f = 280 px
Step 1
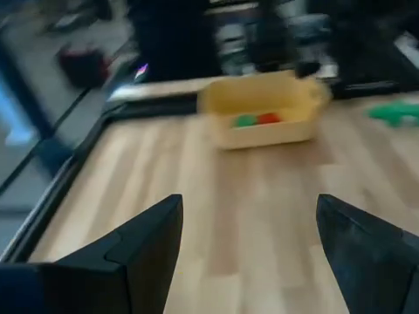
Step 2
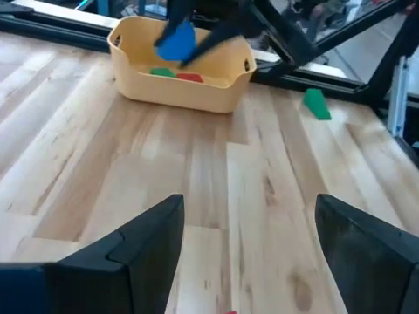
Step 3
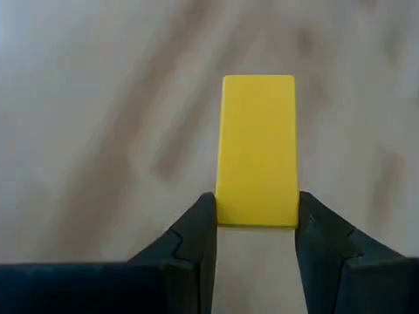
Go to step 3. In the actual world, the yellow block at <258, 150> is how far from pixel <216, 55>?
0.255 metres

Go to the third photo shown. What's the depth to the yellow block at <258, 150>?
0.100 metres

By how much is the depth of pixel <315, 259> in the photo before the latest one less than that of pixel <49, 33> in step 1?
4.104 metres

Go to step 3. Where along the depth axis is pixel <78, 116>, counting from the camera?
0.279 metres

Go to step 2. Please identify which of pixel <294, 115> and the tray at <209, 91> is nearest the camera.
the tray at <209, 91>

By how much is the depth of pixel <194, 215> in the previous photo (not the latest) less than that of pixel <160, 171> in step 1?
0.196 metres

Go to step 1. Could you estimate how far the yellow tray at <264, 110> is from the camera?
0.571 metres

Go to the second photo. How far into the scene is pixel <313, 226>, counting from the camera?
0.304 metres

